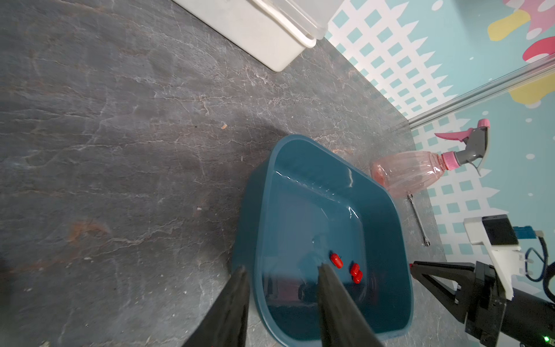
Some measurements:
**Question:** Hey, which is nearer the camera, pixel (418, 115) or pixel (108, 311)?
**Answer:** Pixel (108, 311)

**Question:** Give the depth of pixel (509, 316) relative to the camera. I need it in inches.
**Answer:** 9.1 in

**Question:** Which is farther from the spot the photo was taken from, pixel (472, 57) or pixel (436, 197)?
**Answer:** Pixel (436, 197)

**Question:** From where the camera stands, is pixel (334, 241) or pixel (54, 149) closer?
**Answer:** Pixel (54, 149)

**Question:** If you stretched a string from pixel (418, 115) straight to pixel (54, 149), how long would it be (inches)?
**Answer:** 38.3 in

